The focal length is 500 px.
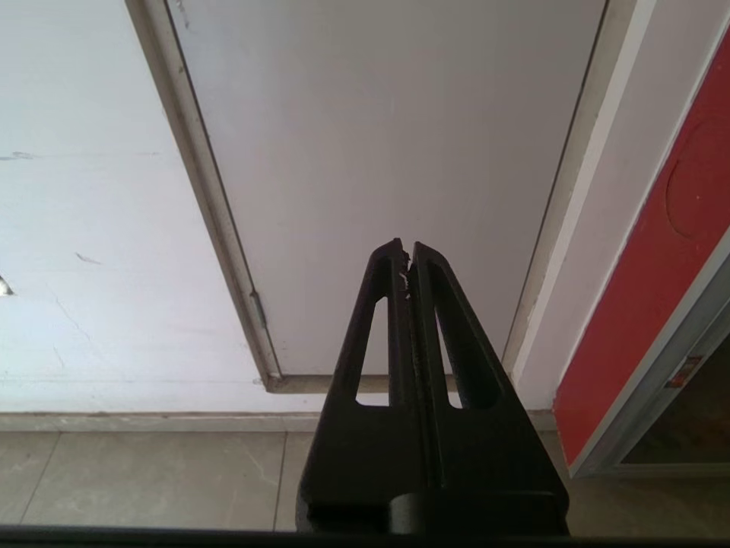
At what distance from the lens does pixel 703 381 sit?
745mm

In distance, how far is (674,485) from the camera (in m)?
1.125

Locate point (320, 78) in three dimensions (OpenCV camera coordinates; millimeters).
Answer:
(-56, -250, 635)

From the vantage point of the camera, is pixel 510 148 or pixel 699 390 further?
pixel 699 390

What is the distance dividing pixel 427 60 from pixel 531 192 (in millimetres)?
267

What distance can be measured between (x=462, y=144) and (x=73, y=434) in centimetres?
122.4

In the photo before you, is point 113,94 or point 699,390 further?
point 699,390

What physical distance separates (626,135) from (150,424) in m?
1.200

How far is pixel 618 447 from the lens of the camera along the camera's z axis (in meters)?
0.904

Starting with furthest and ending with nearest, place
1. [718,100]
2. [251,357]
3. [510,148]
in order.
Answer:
1. [251,357]
2. [510,148]
3. [718,100]

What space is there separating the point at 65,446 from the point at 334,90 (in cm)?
116.8

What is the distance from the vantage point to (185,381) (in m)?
1.116

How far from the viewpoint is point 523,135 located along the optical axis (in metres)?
0.689

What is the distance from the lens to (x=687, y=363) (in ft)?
2.300

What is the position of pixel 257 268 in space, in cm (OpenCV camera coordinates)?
(-19.1, -1.1, 89.0)

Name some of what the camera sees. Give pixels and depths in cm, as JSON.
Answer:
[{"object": "tiled floor", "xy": [103, 472], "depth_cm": 121.2}]

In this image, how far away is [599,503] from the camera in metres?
1.110

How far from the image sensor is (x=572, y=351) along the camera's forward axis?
98.9 cm
